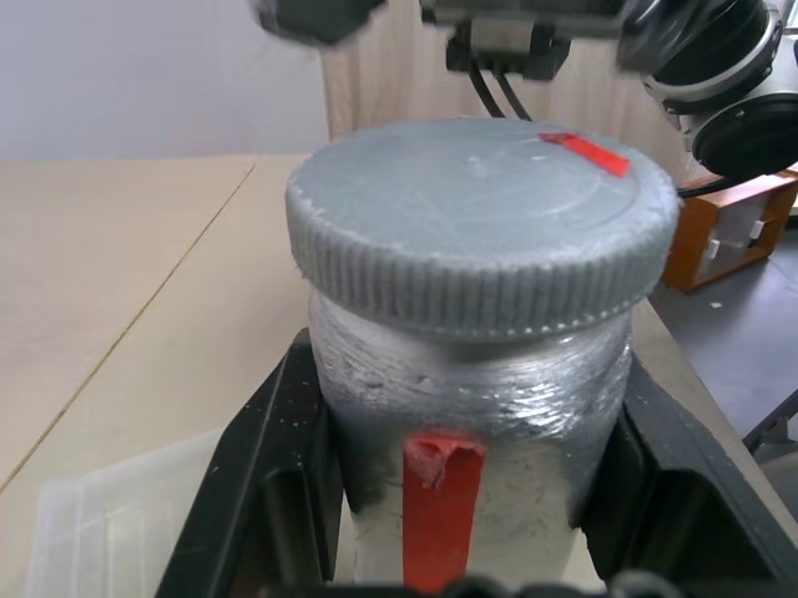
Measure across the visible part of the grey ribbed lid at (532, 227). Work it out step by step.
Real span ≈ 4.5 cm
Edge pixels: (288, 227), (673, 227)
Apparent span = 673 - 288 = 385 px
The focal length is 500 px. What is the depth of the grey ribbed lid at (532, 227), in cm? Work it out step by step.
Distance from the camera = focal length · real span / apparent span = 500 · 4.5 / 385 = 5.8 cm
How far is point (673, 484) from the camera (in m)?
0.061
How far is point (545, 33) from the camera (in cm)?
12.2
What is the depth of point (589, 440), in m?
0.063
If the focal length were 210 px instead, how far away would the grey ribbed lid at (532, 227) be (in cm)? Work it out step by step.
Distance from the camera = focal length · real span / apparent span = 210 · 4.5 / 385 = 2.5 cm
